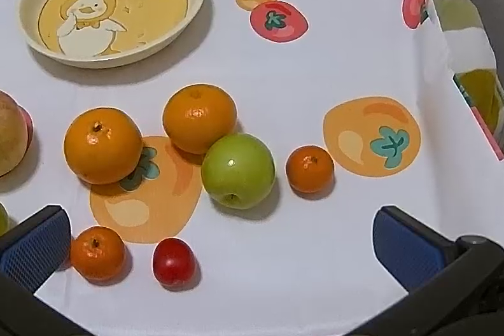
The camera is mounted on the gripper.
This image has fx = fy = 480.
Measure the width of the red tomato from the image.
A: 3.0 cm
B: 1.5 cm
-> A
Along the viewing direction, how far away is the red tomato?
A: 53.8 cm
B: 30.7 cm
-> B
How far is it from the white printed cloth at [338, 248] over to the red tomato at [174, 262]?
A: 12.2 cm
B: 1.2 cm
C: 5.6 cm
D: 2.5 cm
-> A
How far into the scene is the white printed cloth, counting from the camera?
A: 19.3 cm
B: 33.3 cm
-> B
